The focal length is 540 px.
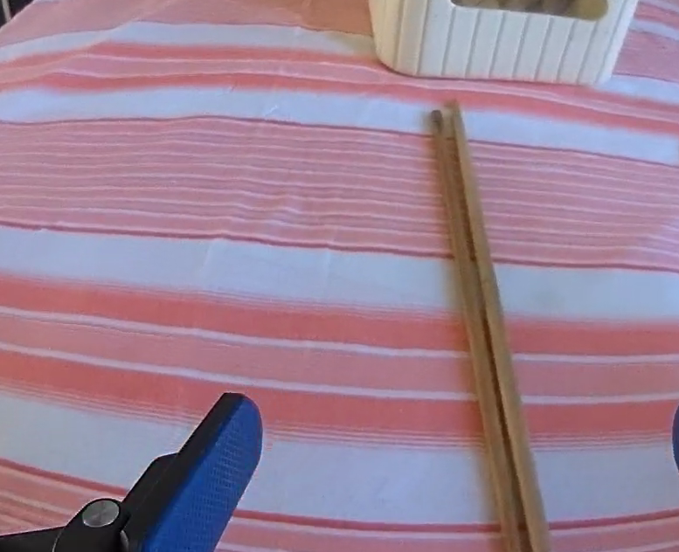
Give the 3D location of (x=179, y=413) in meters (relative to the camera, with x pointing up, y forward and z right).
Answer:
(-0.046, 0.173, -0.055)

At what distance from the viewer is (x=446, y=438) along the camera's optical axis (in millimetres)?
167

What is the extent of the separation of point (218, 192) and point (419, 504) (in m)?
0.156

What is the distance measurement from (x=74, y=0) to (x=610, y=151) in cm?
44.8

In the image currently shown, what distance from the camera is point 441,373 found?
182mm

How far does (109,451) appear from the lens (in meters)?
0.163

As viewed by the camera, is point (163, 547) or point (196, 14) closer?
point (163, 547)

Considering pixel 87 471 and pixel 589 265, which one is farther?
pixel 589 265

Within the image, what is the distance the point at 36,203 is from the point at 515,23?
27.3cm

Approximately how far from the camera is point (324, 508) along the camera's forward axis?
15.3 cm

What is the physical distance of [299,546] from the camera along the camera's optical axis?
0.477 feet

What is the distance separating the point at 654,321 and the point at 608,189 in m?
0.081

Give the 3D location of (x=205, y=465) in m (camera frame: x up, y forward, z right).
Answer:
(-0.034, 0.093, -0.026)

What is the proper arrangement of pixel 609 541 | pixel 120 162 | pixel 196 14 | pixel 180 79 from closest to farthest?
pixel 609 541 → pixel 120 162 → pixel 180 79 → pixel 196 14

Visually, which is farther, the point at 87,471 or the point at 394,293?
the point at 394,293

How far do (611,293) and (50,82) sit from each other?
0.346 metres

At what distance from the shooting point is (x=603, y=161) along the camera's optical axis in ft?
0.836

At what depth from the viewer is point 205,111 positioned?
0.275 metres

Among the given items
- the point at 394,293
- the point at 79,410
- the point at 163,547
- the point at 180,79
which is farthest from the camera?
the point at 180,79

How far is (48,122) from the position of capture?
275 mm

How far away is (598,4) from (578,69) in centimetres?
4.7

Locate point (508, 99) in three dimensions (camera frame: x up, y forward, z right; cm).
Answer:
(10.2, 28.6, 9.4)

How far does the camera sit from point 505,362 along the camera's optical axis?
18.3 centimetres
